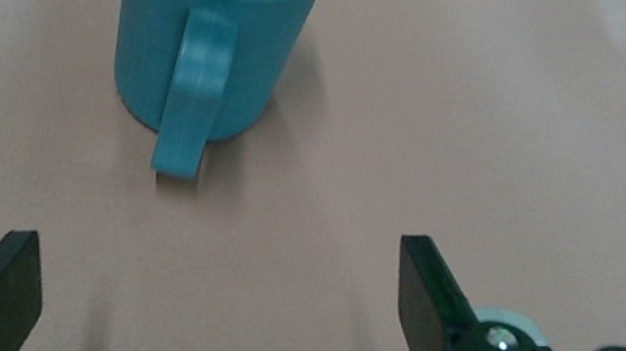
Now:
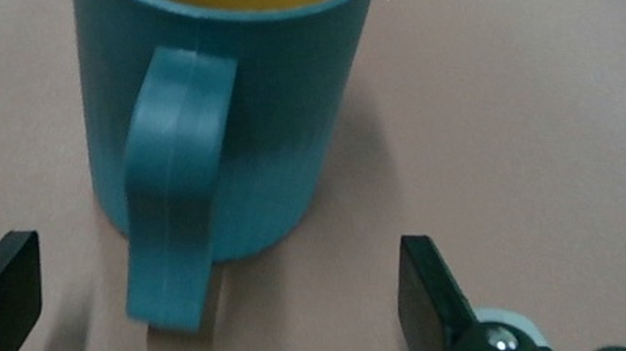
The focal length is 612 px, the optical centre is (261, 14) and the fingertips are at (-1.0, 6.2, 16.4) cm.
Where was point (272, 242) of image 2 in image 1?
[238, 132]
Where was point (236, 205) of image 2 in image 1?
[221, 107]
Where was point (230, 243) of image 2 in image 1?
[215, 130]
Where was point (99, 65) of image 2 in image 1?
[144, 13]
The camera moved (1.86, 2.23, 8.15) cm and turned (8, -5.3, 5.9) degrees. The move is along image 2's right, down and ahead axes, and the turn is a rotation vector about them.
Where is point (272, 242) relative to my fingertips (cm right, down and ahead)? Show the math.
Match in image 1: (238, 132)
Lens distortion: small
Corrected for the turn = (238, 132) rotated by (-8, 5.3, -5.9) degrees = (312, 223)
Shift in x = 312 − 272 = 40 px
Pixels from centre = 312 − 261 = 51 px
Depth = (focal length × move right − pixels from centre × move ahead) ÷ shift = (612 × 1.86 − 51 × 8.15) ÷ 40 = (1138.32 − 415.65) ÷ 40 = 722.67 ÷ 40 = 18.1 cm
Right of the camera = (x − centre x) × depth ÷ focal length = (272 − 261) × 18.1 ÷ 612 = 0.3 cm
Down from the camera = (y − centre y) × depth ÷ focal length = (242 − 14) × 18.1 ÷ 612 = 6.7 cm
Offset = (right, down, depth) − fingertips = (0.3, 6.7, 18.1) − (-1.0, 6.2, 16.4) = (1.3, 0.5, 1.7) cm
Between the fingers? no
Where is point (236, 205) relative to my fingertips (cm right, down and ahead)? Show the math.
Match in image 1: (221, 107)
Lens distortion: small
Corrected for the turn = (221, 107) rotated by (-8, 5.3, -5.9) degrees = (292, 198)
Shift in x = 292 − 236 = 56 px
Pixels from centre = 292 − 261 = 31 px
Depth = (focal length × move right − pixels from centre × move ahead) ÷ shift = (612 × 1.86 − 31 × 8.15) ÷ 56 = (1138.32 − 252.65) ÷ 56 = 885.67 ÷ 56 = 15.8 cm
Right of the camera = (x − centre x) × depth ÷ focal length = (236 − 261) × 15.8 ÷ 612 = -0.6 cm
Down from the camera = (y − centre y) × depth ÷ focal length = (205 − 14) × 15.8 ÷ 612 = 4.9 cm
Offset = (right, down, depth) − fingertips = (-0.6, 4.9, 15.8) − (-1.0, 6.2, 16.4) = (0.4, -1.3, -0.6) cm
Between the fingers? maybe
